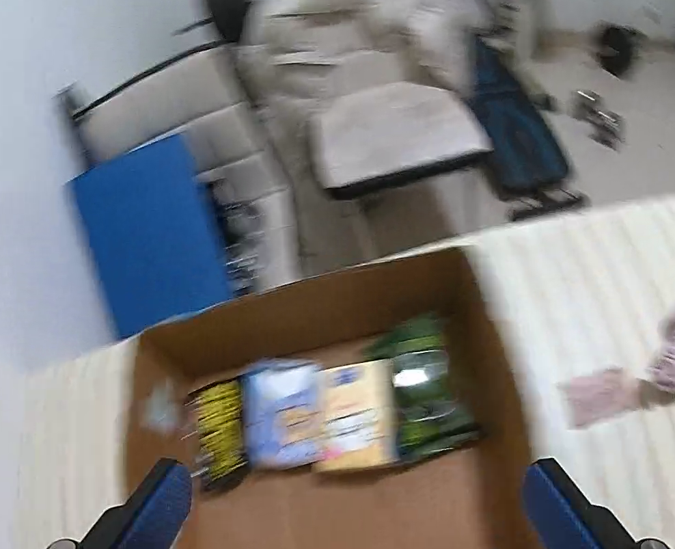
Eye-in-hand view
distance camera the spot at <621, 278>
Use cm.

38.4 centimeters

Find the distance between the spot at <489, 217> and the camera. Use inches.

51.6 inches

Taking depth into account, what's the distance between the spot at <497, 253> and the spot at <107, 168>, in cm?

78.7 centimeters

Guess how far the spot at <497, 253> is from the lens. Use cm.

43.8 centimeters

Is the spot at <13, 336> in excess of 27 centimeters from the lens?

yes

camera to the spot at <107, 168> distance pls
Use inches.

31.1 inches

